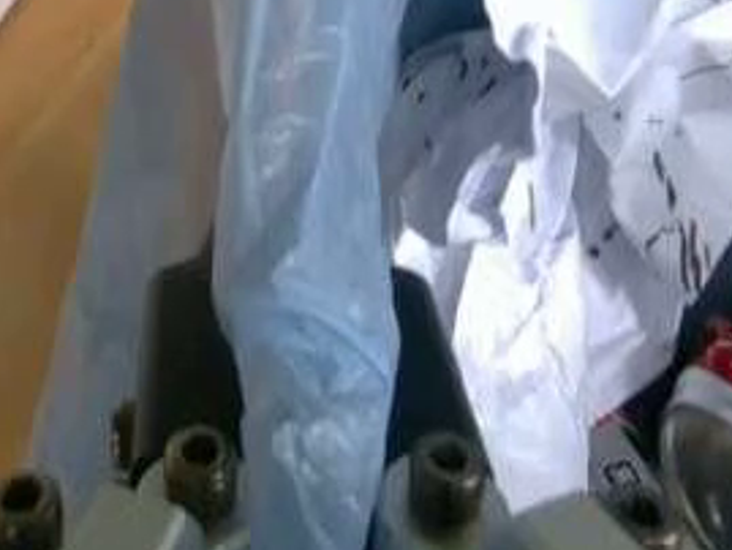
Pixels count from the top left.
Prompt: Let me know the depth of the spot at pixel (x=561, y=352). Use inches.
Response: Approximately 7.6 inches.

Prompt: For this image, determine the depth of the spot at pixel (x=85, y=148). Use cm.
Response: Roughly 44.9 centimetres from the viewpoint.

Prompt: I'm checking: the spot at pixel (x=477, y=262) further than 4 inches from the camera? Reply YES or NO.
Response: YES

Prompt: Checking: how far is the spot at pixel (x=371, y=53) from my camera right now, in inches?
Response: It's 4.0 inches away.

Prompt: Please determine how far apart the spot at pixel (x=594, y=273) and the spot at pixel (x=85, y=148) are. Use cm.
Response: Just about 31.8 centimetres.

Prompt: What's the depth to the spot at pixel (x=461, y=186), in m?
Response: It's about 0.178 metres away.

